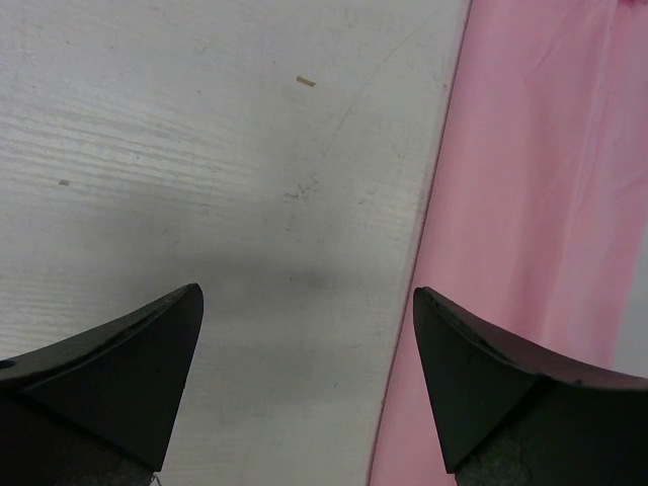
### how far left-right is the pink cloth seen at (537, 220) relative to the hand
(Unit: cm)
My estimate is 15.7 centimetres right.

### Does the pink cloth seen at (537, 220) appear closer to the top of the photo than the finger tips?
Yes.

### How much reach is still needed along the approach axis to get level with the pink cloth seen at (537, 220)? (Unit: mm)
Roughly 115 millimetres ahead of the tips.

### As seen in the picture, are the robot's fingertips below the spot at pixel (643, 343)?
No.

